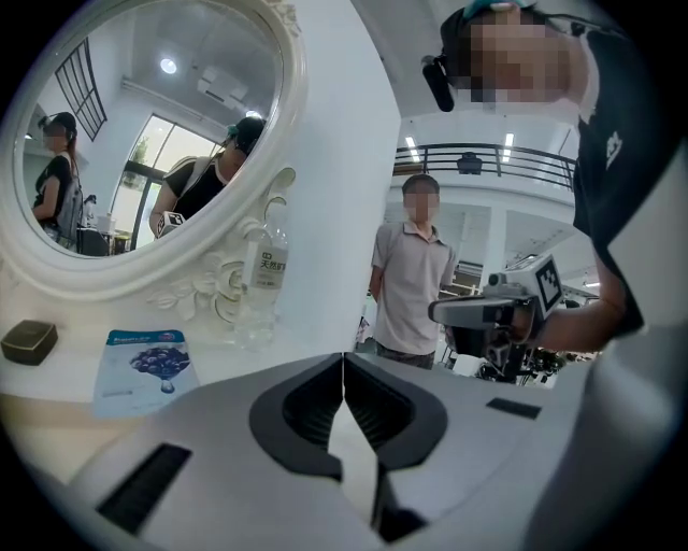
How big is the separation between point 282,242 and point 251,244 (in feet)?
0.14

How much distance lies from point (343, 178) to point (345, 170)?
28mm

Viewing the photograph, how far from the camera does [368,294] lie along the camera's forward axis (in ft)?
2.74

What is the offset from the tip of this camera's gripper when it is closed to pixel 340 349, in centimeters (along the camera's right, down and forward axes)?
(-2.5, 28.4, 58.1)

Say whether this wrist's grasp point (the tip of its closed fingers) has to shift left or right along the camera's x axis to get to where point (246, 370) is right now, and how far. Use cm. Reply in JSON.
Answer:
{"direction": "left", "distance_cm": 13.5}

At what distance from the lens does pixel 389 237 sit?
0.71 metres

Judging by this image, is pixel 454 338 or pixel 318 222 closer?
pixel 454 338

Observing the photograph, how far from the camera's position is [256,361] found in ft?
0.67

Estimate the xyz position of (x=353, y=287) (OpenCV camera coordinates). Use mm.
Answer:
(38, 56, 666)

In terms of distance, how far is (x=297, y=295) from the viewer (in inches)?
16.79

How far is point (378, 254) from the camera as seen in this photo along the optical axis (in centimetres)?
73.7

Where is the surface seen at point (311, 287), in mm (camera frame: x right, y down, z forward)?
(-95, 39, 463)

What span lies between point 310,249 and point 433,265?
0.55 metres

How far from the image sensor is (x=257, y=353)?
22.1 centimetres

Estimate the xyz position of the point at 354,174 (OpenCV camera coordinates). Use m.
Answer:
(0.035, -0.339, 0.504)

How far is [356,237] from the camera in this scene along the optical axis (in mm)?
605

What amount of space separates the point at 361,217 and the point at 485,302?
522 mm

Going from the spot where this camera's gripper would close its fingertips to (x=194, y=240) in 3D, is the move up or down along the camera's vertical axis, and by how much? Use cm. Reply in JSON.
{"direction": "up", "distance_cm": 9.9}

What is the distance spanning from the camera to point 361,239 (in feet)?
2.11

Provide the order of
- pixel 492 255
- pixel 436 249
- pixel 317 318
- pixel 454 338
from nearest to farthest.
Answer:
pixel 454 338 → pixel 317 318 → pixel 436 249 → pixel 492 255

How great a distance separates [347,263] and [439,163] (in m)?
3.04

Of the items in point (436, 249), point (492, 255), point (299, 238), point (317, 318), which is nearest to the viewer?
point (299, 238)

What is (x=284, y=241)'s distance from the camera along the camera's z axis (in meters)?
0.23

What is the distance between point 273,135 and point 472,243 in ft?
12.78

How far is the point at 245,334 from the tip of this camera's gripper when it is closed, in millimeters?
194

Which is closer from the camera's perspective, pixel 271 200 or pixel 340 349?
pixel 271 200
